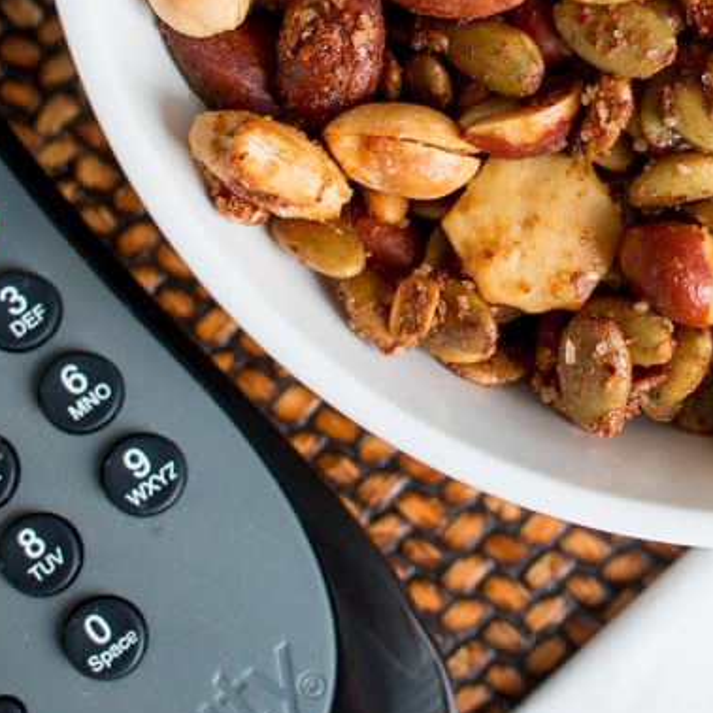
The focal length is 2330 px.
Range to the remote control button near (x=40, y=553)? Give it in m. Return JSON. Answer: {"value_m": 0.270}
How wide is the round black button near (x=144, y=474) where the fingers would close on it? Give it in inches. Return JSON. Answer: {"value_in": 0.4}
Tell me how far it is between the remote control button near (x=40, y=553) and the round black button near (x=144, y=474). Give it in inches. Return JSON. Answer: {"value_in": 0.6}
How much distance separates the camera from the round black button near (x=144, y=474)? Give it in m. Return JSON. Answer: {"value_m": 0.273}
